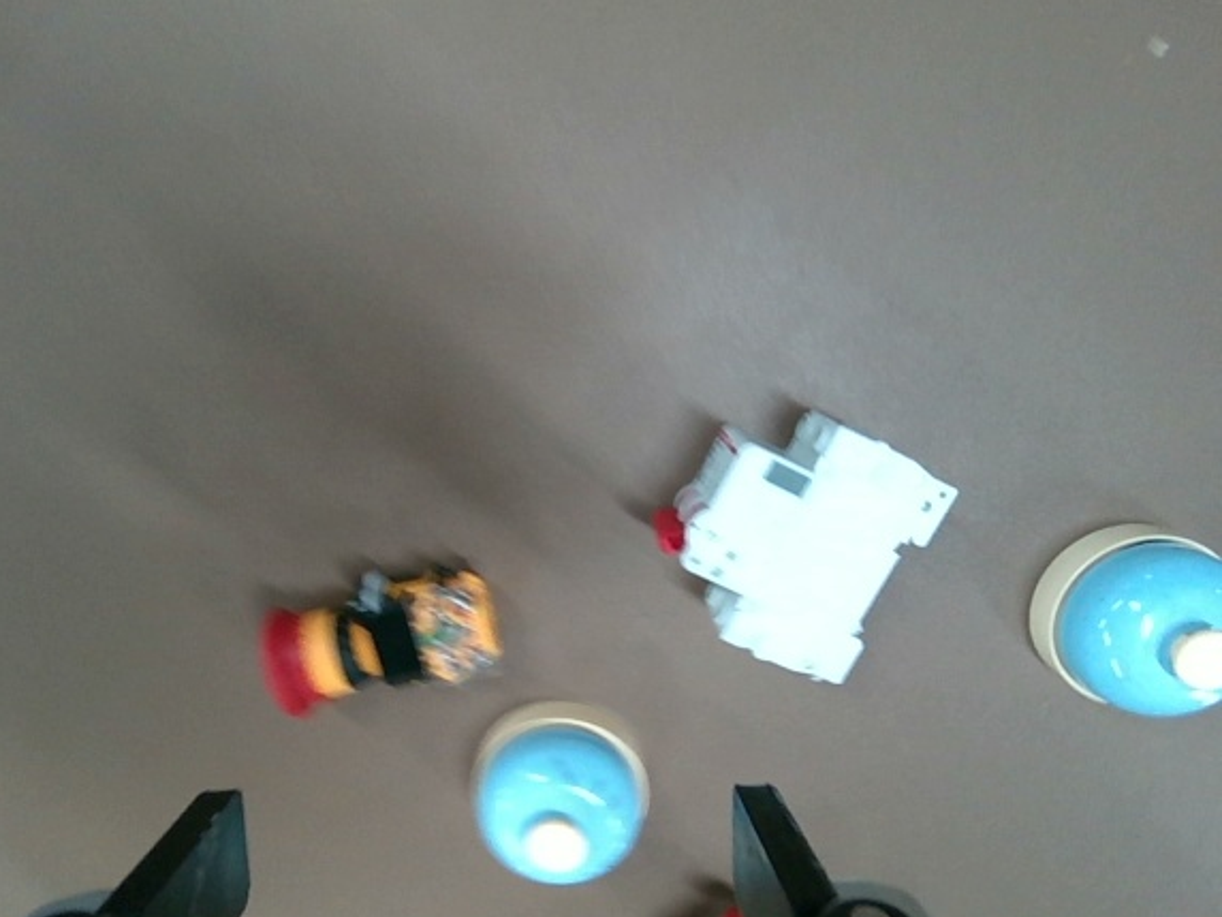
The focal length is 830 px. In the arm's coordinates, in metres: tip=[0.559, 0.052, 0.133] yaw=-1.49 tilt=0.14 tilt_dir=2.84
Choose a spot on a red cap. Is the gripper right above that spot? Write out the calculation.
Red cap: pixel (285, 667)
Going straight down, the gripper lands at: (529, 572)
Error right in the image ≈ -0.081 m
Error up in the image ≈ -0.023 m
Image right, in the arm's axes = (cos(yaw), sin(yaw)) = (cos(-1.49), sin(-1.49)) = (0.081, -0.997)
Image up, in the arm's axes = (-sin(yaw), cos(yaw)) = (0.997, 0.081)
Move = error right × image right + error up × image up = -0.081 × (0.081, -0.997) + (-0.023) × (0.997, 0.081) = (-0.029, 0.079) m
Target = tip + move = (0.559, 0.052) + (-0.029, 0.079) = (0.530, 0.131) m
Length of the move = √((-0.029)² + 0.079²) = 0.084 m
Lined up (within 0.02 m)? 0.084 ≥ 0.02, so no
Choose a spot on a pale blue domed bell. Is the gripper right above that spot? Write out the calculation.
Pale blue domed bell: pixel (1124, 618)
Going straight down, the gripper lands at: (529, 572)
Error right in the image ≈ 0.194 m
Error up in the image ≈ -0.005 m
Image right, in the arm's axes = (cos(yaw), sin(yaw)) = (cos(-1.49), sin(-1.49)) = (0.081, -0.997)
Image up, in the arm's axes = (-sin(yaw), cos(yaw)) = (0.997, 0.081)
Move = error right × image right + error up × image up = 0.194 × (0.081, -0.997) + (-0.005) × (0.997, 0.081) = (0.011, -0.194) m
Target = tip + move = (0.559, 0.052) + (0.011, -0.194) = (0.570, -0.142) m
Length of the move = √(0.011² + (-0.194)²) = 0.194 m
Lined up (within 0.02 m)? 0.194 ≥ 0.02, so no
